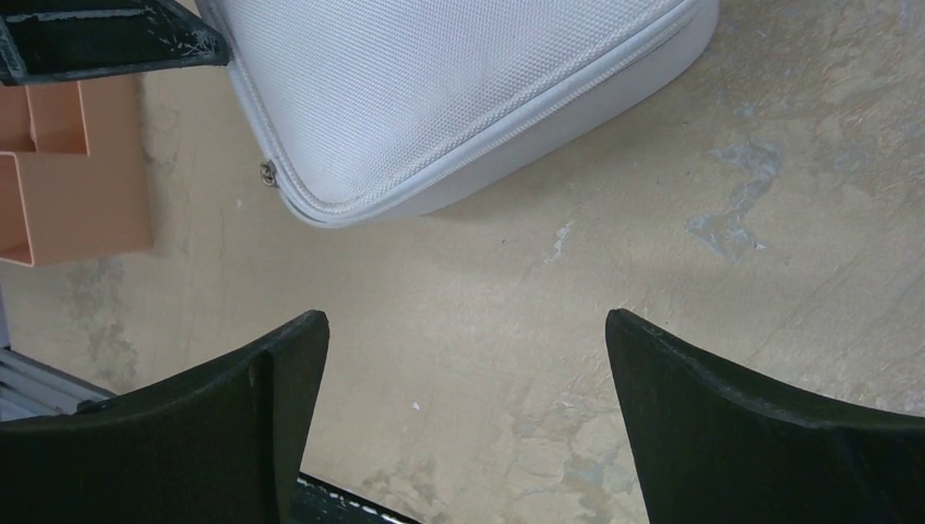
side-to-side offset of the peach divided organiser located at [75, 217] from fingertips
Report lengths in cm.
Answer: left by 31.1 centimetres
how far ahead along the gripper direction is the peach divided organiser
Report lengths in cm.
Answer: ~18.2 centimetres
